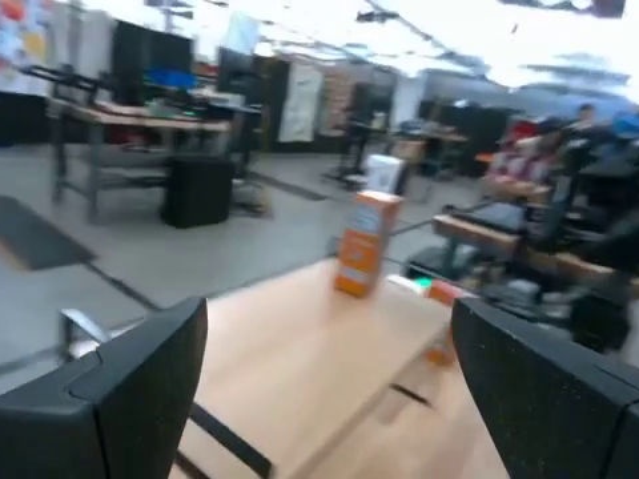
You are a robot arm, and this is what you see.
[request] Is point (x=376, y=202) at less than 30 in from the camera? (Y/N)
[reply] Y
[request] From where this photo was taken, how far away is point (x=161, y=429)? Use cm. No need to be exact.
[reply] 8 cm
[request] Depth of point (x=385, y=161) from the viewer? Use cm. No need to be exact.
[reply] 592 cm
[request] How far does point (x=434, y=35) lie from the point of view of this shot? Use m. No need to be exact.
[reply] 5.18 m
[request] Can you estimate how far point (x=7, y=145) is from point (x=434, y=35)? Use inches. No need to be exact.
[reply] 191 in
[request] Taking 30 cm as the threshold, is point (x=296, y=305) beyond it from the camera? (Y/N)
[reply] Y
